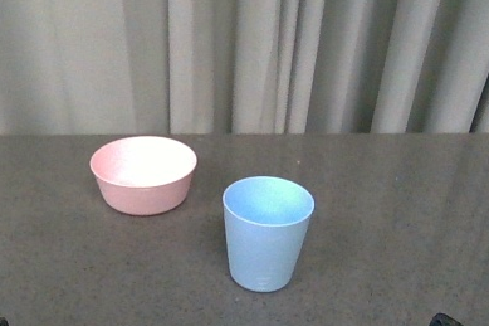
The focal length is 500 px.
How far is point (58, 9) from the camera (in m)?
0.66
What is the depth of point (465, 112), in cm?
71.2
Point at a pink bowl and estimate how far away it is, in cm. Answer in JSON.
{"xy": [143, 173], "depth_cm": 63.8}
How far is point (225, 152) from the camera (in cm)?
71.7
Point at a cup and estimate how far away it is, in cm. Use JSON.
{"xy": [267, 208], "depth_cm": 47.3}
